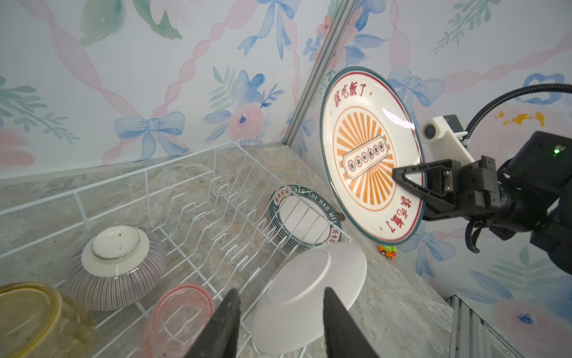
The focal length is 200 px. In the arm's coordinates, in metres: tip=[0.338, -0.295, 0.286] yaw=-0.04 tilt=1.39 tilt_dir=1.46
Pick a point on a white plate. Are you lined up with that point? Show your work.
White plate: at (309, 294)
Where the gripper would land if lowered straight down: below the image
Offset right in the image: about 0.091 m
Offset up in the image: about 0.076 m
Image right, in the arm's axes = (cos(yaw), sin(yaw)) = (cos(-0.04), sin(-0.04)) = (0.999, -0.040)
Image up, in the arm's axes = (-sin(yaw), cos(yaw)) = (0.040, 0.999)
Move = offset right * image right + offset up * image up = 0.091 * (0.999, -0.040) + 0.076 * (0.040, 0.999) = (0.094, 0.072) m
Target = tip + move = (0.338, -0.295) + (0.094, 0.072) = (0.432, -0.223) m
Length of the move = sqrt(0.094^2 + 0.072^2) = 0.118 m
Lined up (within 0.02 m)? 0.118 >= 0.02, so no
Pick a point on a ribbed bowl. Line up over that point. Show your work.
Ribbed bowl: at (118, 266)
Where the gripper would land if lowered straight down: below the image
Offset right in the image: about -0.139 m
Offset up in the image: about 0.096 m
Image right, in the arm's axes = (cos(yaw), sin(yaw)) = (cos(-0.04), sin(-0.04)) = (0.999, -0.040)
Image up, in the arm's axes = (-sin(yaw), cos(yaw)) = (0.040, 0.999)
Move = offset right * image right + offset up * image up = -0.139 * (0.999, -0.040) + 0.096 * (0.040, 0.999) = (-0.135, 0.101) m
Target = tip + move = (0.338, -0.295) + (-0.135, 0.101) = (0.203, -0.194) m
Length of the move = sqrt((-0.135)^2 + 0.101^2) = 0.169 m
Lined up already (within 0.02 m)? 0.169 >= 0.02, so no
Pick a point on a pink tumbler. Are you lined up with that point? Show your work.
Pink tumbler: at (179, 316)
Where the gripper would land if lowered straight down: below the image
Offset right in the image: about -0.050 m
Offset up in the image: about 0.044 m
Image right, in the arm's axes = (cos(yaw), sin(yaw)) = (cos(-0.04), sin(-0.04)) = (0.999, -0.040)
Image up, in the arm's axes = (-sin(yaw), cos(yaw)) = (0.040, 0.999)
Move = offset right * image right + offset up * image up = -0.050 * (0.999, -0.040) + 0.044 * (0.040, 0.999) = (-0.048, 0.046) m
Target = tip + move = (0.338, -0.295) + (-0.048, 0.046) = (0.290, -0.249) m
Length of the move = sqrt((-0.048)^2 + 0.046^2) = 0.066 m
Lined up (within 0.02 m)? 0.066 >= 0.02, so no
